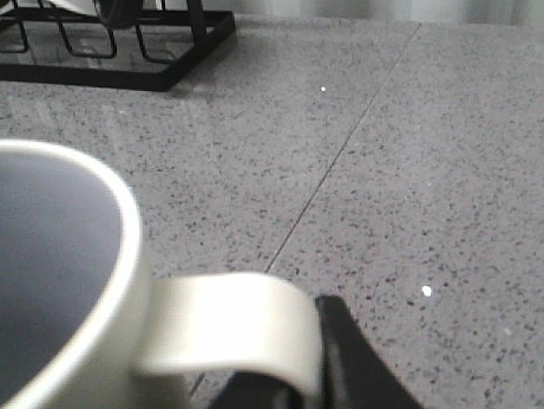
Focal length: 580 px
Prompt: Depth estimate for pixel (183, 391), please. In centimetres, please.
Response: 10.4 cm

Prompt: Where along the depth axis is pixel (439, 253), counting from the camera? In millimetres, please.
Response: 236 mm

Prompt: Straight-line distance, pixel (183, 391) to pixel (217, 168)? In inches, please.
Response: 8.2 in

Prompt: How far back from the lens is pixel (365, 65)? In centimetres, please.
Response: 39.8 cm

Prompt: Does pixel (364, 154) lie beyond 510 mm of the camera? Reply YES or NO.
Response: NO

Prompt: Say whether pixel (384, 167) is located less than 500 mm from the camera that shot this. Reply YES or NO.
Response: YES

